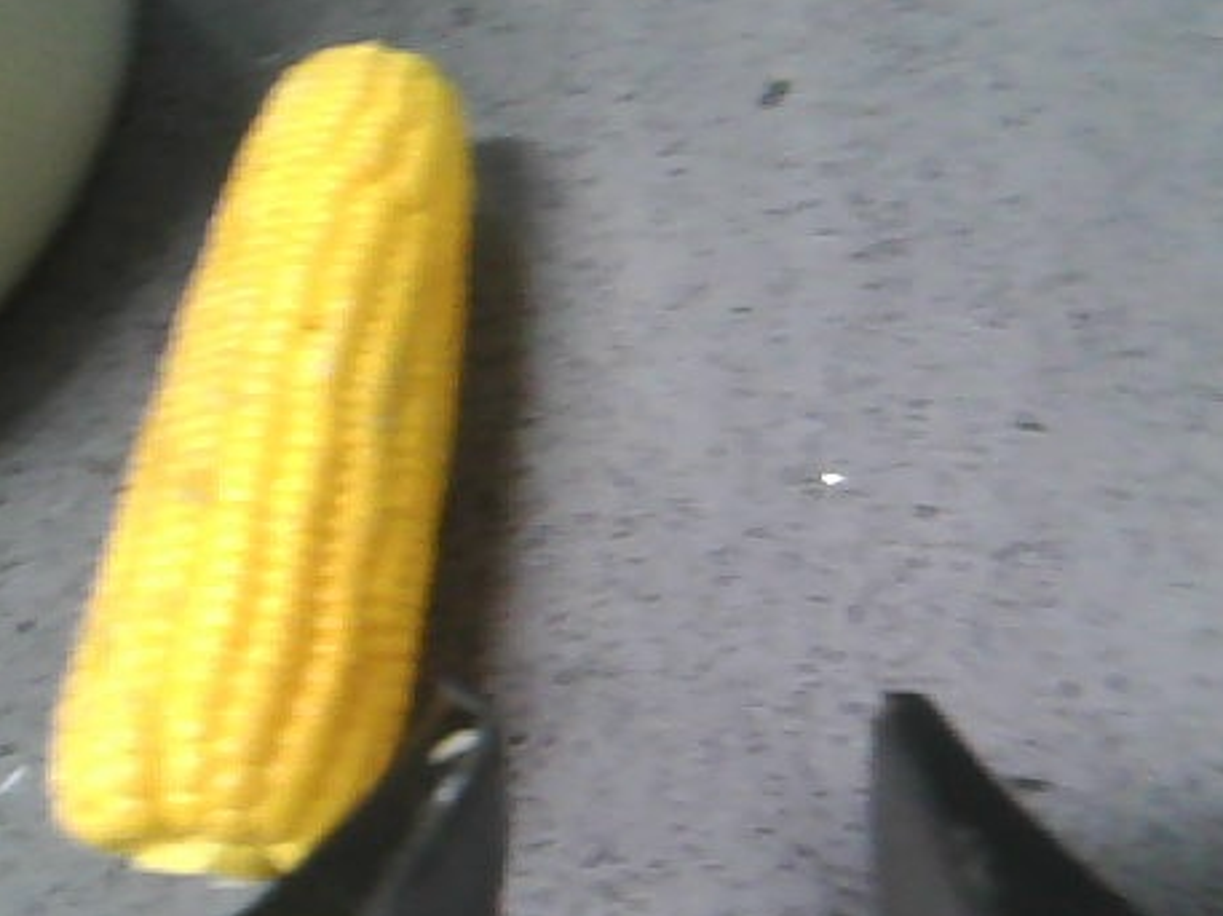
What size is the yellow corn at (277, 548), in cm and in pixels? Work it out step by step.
Physical size ≈ 15.5 cm
Opposite edges: (187, 871), (416, 56)
Size in the image = sqrt((416 - 187)^2 + (871 - 56)^2) = 847 px
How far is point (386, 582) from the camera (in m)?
0.210
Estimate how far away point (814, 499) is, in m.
0.247
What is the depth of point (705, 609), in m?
0.239
